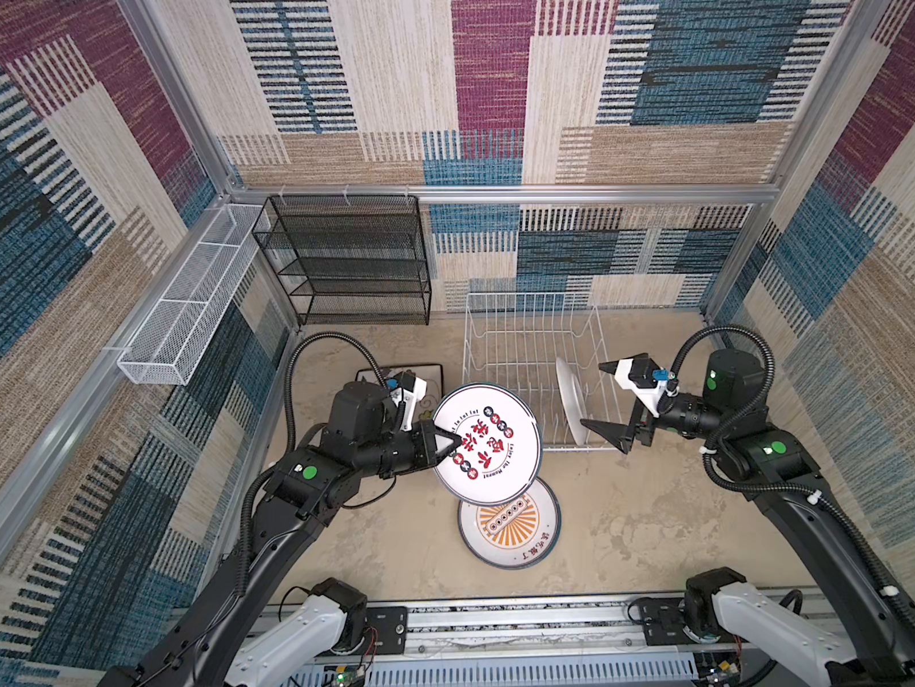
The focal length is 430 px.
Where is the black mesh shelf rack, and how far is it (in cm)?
(341, 260), 111.7 cm
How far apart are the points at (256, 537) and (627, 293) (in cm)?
107.3
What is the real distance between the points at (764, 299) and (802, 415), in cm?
28.5
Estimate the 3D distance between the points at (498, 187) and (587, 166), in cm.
19.5
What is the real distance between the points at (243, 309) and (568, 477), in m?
0.84
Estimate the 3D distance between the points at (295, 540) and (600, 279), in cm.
98.5
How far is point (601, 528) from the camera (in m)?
0.86
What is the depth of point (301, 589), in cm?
73.8
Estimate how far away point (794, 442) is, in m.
0.51
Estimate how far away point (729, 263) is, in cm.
110.8
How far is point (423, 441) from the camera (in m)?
0.60
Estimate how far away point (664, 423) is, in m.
0.60
